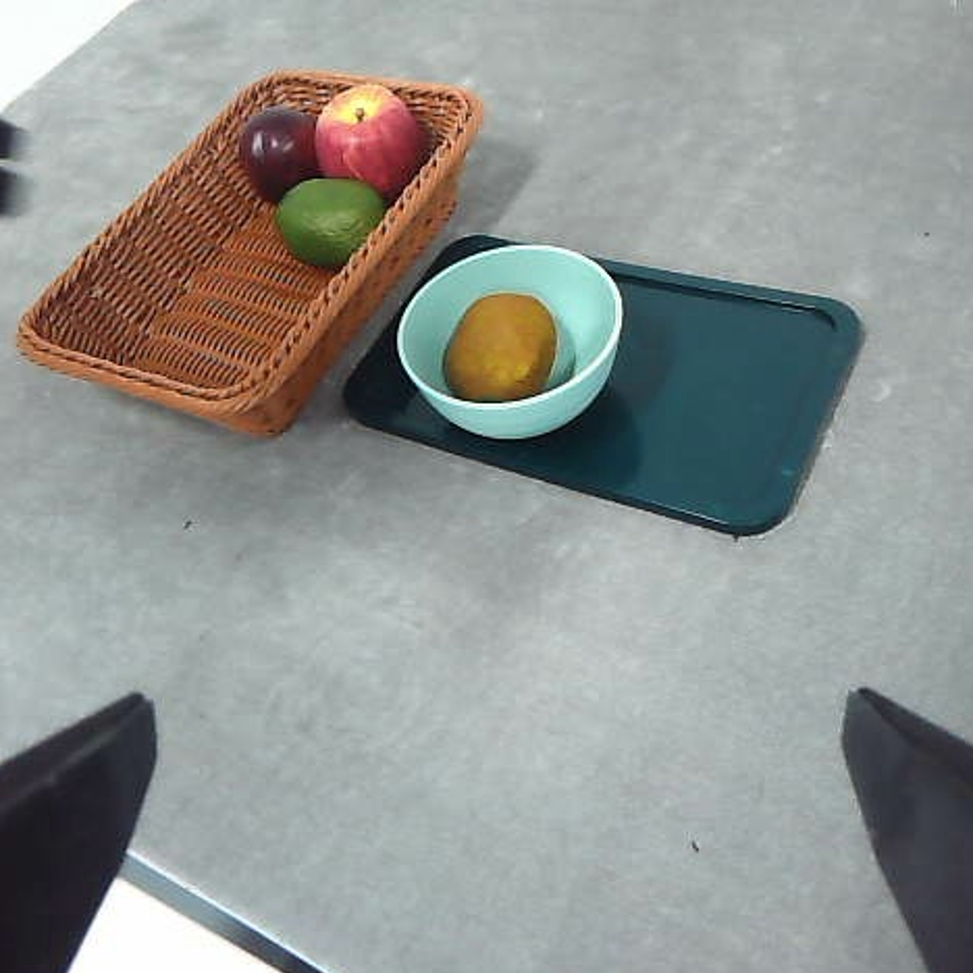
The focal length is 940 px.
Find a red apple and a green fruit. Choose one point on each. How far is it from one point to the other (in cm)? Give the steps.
Red apple: pixel (369, 134), depth ≈ 59.0 cm
Green fruit: pixel (327, 217), depth ≈ 57.8 cm
Difference across the image ≈ 6.1 cm
Depth difference = 59.0 - 57.8 = 1.2 cm
Distance = √(difference across the image² + depth difference²) = √(6.1² + 1.2²) = 6.2 cm
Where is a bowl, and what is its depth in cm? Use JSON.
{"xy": [562, 279], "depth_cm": 51.8}
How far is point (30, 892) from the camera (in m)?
0.10
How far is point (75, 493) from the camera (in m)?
0.56
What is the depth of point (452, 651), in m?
0.45
